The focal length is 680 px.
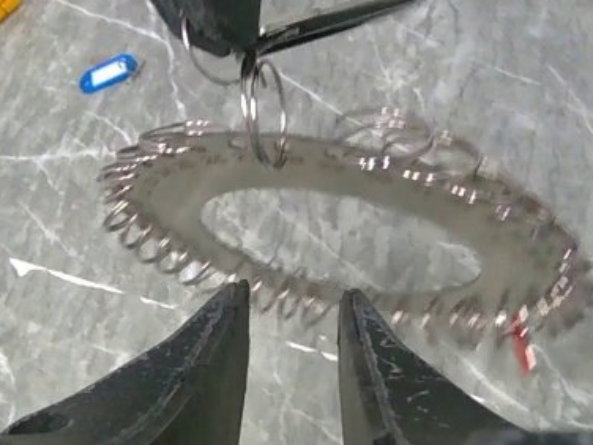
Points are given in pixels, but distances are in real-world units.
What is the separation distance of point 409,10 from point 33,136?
295 mm

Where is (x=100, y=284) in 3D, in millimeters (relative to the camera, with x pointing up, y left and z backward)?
(-39, 124, -437)

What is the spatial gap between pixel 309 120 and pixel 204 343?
1.141 ft

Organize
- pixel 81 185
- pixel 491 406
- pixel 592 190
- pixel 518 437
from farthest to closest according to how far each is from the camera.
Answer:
pixel 81 185 → pixel 592 190 → pixel 491 406 → pixel 518 437

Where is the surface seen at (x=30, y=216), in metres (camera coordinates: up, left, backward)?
(0.004, 0.187, -0.487)

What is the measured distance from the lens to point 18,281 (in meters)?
0.462

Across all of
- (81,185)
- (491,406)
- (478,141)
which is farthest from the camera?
(81,185)

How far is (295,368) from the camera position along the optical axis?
0.368 m

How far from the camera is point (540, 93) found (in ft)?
1.296

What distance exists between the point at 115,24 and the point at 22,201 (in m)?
0.165

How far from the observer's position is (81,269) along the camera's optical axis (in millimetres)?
448

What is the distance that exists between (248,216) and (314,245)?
0.166 ft

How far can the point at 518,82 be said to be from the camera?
403mm

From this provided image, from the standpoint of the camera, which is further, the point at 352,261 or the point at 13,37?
the point at 13,37

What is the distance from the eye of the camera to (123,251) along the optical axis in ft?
1.454

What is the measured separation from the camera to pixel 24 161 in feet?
1.693

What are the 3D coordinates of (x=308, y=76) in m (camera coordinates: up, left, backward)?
(0.099, -0.008, -0.461)

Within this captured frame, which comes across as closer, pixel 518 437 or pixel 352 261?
pixel 518 437

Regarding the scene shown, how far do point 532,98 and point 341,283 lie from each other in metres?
0.157

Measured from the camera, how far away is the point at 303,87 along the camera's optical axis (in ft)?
1.501

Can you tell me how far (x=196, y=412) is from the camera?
8.7 centimetres

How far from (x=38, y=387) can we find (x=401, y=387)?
0.378 m

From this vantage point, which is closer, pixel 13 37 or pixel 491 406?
pixel 491 406
